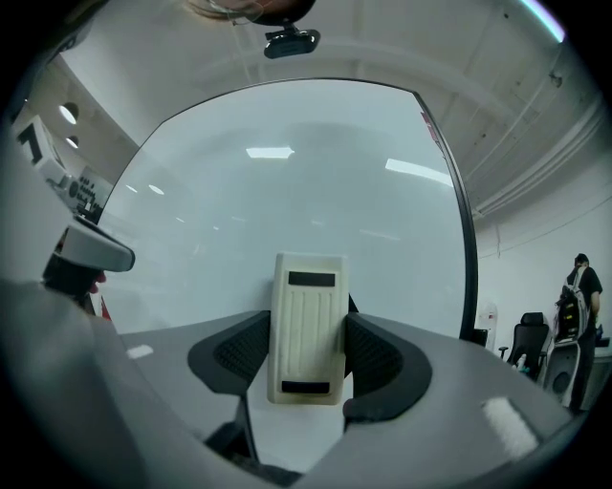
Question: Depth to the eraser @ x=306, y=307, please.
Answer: 96 millimeters.

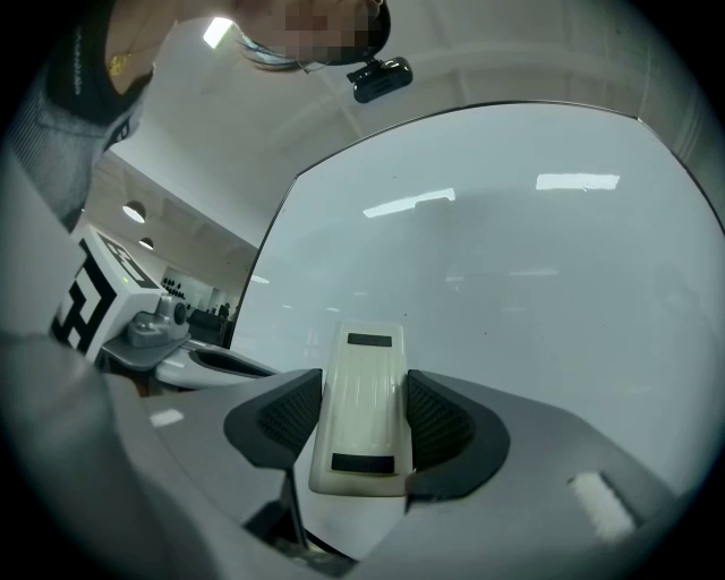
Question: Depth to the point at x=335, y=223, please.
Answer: 327 millimeters.

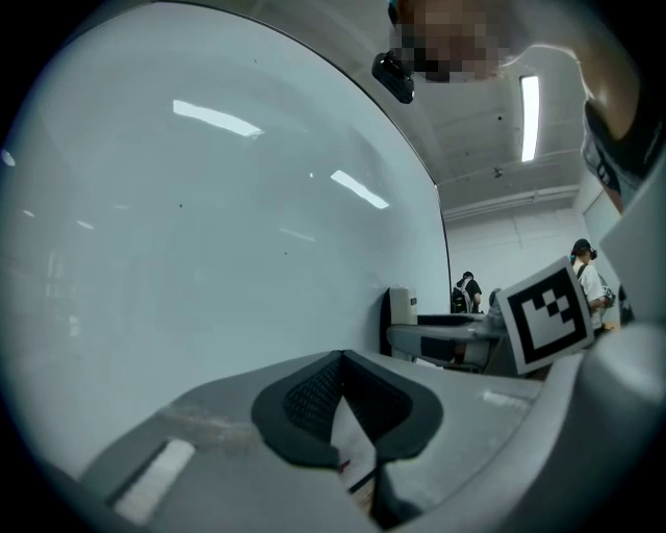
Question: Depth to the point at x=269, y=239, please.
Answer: 123 millimeters.

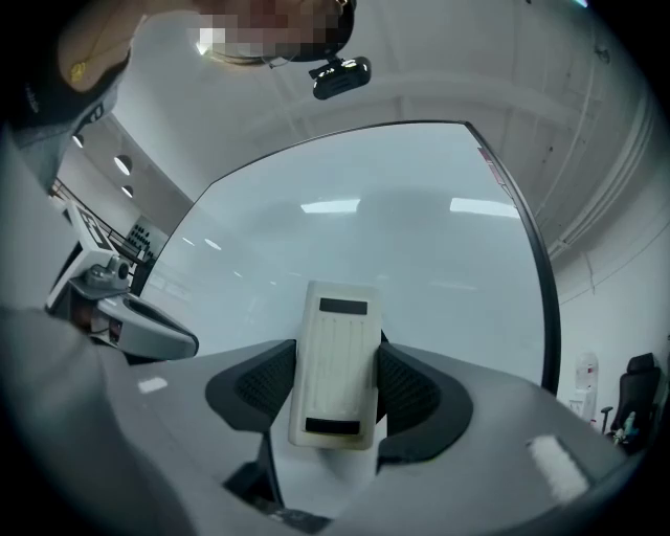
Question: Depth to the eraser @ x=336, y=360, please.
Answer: 88 millimeters.

